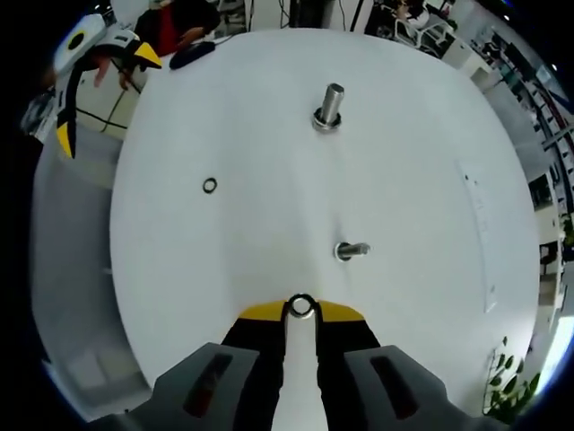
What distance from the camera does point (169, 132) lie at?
8.46 inches

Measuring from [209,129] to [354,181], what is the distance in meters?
0.20

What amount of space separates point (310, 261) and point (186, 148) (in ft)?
0.68

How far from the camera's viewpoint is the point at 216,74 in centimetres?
24.5

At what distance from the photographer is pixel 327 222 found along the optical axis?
198 millimetres

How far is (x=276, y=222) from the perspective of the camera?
195mm

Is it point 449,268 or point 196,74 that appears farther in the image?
point 196,74

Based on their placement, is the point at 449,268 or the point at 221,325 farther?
the point at 449,268

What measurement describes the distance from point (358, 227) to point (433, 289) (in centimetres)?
13.9

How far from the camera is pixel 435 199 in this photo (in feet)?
0.70

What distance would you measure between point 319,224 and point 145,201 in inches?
8.67

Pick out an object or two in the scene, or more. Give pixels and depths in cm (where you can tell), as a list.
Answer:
- small washer (302, 306)
- small bolt (350, 250): 16.7 cm

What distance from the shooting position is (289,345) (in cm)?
16.8

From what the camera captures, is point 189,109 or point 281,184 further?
point 189,109

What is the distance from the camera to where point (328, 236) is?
0.20 meters

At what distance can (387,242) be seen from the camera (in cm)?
19.6

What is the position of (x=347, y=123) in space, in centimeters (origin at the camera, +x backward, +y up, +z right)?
(-22.8, 13.1, 7.4)

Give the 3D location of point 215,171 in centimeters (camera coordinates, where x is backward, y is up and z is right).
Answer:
(-20.4, 5.5, -9.0)
